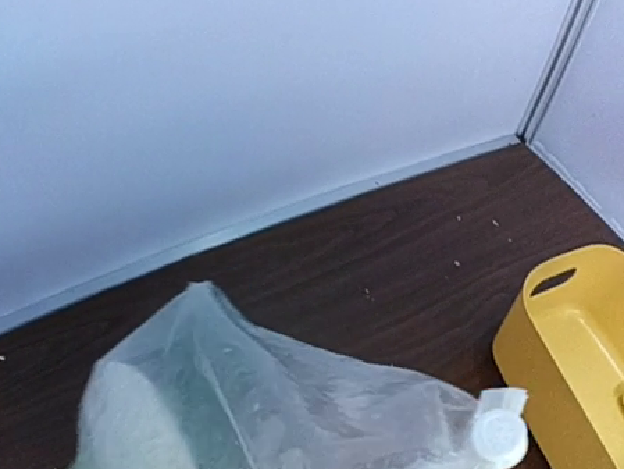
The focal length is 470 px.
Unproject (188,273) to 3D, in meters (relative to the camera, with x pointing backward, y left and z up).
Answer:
(-0.557, 0.151, -0.046)

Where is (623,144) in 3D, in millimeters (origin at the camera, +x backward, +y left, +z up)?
(-671, -528, 166)

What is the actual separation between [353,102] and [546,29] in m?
0.387

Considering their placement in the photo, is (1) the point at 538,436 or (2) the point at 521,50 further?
(2) the point at 521,50

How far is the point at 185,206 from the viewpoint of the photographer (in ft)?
1.832

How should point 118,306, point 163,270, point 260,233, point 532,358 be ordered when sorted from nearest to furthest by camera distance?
1. point 532,358
2. point 118,306
3. point 163,270
4. point 260,233

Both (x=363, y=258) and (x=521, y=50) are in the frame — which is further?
(x=521, y=50)

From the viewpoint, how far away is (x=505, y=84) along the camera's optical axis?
716 mm

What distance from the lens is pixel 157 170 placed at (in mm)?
501

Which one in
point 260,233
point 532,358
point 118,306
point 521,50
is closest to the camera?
point 532,358

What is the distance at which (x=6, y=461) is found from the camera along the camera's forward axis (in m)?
0.378

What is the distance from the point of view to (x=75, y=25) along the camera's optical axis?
0.348m

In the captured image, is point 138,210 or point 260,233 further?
point 260,233

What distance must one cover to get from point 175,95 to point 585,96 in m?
0.677

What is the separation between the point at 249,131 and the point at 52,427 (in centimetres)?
39.7

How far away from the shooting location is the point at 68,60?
0.365m

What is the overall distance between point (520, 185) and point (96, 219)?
2.088 ft

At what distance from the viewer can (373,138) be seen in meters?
0.651

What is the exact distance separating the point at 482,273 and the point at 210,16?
17.85 inches

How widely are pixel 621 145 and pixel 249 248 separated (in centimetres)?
63.8

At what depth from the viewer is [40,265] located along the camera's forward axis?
487mm

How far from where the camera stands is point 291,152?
23.27 inches

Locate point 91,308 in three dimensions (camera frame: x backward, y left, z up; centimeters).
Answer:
(-51.1, 26.4, -8.4)
